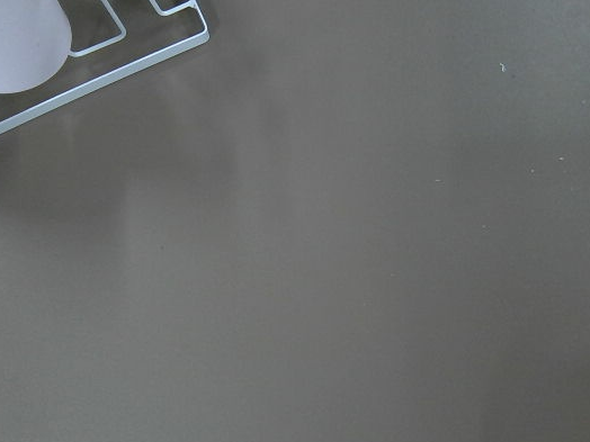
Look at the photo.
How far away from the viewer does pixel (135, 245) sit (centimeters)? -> ~38.8 centimeters
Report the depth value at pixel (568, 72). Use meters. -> ~0.416 meters
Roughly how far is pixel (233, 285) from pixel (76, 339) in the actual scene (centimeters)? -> ~12.0 centimeters
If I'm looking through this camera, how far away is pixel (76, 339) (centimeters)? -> ~37.9 centimeters
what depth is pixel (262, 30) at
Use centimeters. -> ~41.0 centimeters
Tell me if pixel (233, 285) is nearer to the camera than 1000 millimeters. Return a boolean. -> true
